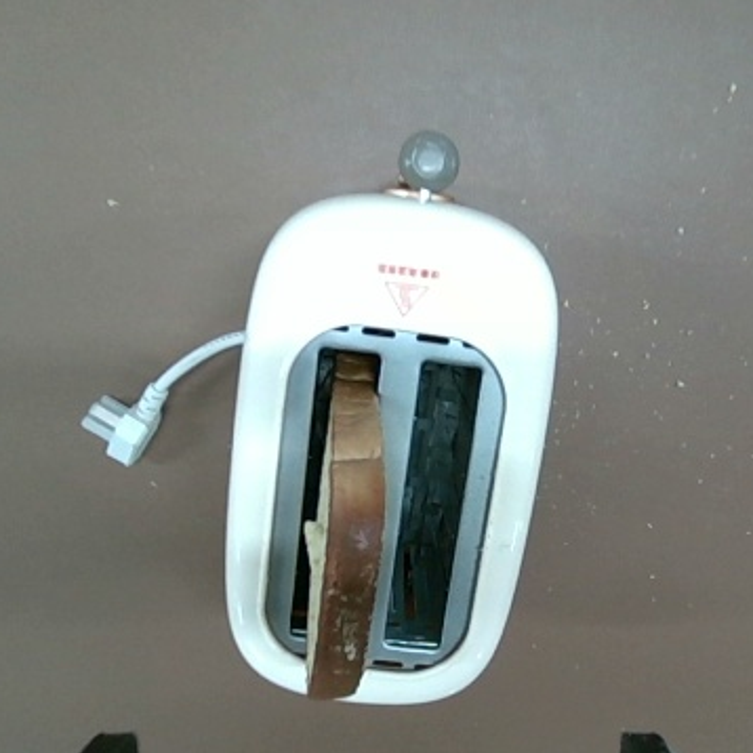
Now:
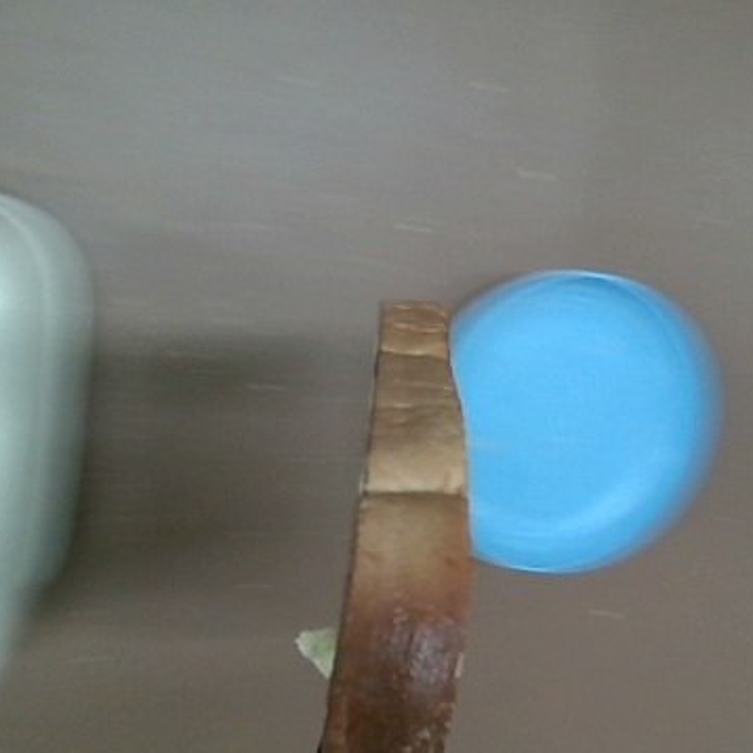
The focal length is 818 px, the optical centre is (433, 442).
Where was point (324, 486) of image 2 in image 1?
[729, 482]
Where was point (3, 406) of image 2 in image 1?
[555, 397]
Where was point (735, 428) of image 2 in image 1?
out of view
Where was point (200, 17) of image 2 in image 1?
[653, 36]
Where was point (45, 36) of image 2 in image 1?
[517, 65]
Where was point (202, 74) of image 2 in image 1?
[651, 89]
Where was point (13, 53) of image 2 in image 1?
[490, 83]
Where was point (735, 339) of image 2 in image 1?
out of view
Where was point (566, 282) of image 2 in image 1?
out of view
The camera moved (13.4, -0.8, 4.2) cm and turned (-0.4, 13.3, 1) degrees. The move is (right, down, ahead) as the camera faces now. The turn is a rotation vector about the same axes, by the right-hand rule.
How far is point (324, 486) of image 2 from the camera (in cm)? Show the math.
In image 1: (729, 482)
Lens distortion: small
Without the rotation = (729, 482) rotated by (0.4, -13.3, -1) degrees = (528, 471)
Disparity in x = 528 − 324 = 204 px
Pixels from centre = 528 − 433 = 95 px
Depth = (focal length × move right − pixels from centre × move ahead) / disparity = (818 × 13.4 − 95 × 4.2) / 204 = (10961.2 − 399) / 204 = 10562.2 / 204 = 51.8 cm
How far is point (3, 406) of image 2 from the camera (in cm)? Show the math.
In image 1: (555, 397)
Lens distortion: small
Without the rotation = (555, 397) rotated by (0.4, -13.3, -1) degrees = (363, 391)
Disparity in x = 363 − 3 = 360 px
Pixels from centre = 363 − 433 = -70 px
Depth = (focal length × move right − pixels from centre × move ahead) / disparity = (818 × 13.4 − (-70) × 4.2) / 360 = (10961.2 − (-294)) / 360 = 11255.2 / 360 = 31.3 cm
